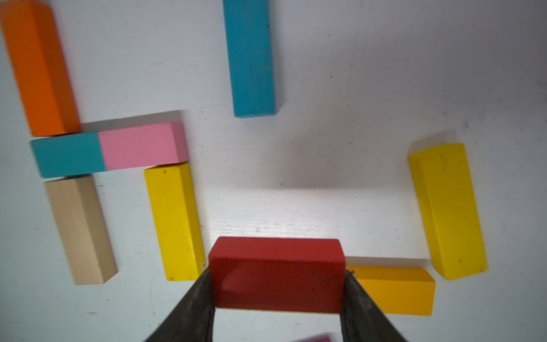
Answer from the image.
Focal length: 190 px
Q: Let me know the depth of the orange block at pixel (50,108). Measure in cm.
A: Roughly 14 centimeters.
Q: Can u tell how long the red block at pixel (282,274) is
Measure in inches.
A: Roughly 2 inches at its longest.
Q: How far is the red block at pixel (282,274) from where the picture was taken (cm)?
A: 8 centimeters.
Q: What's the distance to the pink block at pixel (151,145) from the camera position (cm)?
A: Estimated at 14 centimeters.
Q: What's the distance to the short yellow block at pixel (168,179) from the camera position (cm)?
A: Its depth is about 14 centimeters.
